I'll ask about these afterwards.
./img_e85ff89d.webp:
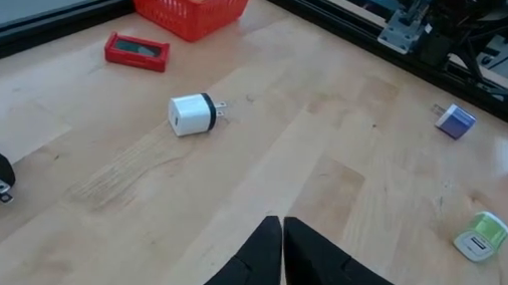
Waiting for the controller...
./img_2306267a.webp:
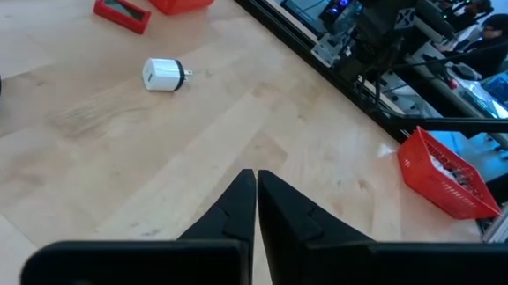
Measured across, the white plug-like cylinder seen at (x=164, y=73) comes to 4.5 cm.
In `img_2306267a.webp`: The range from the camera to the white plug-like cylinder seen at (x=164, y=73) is 29.0 cm.
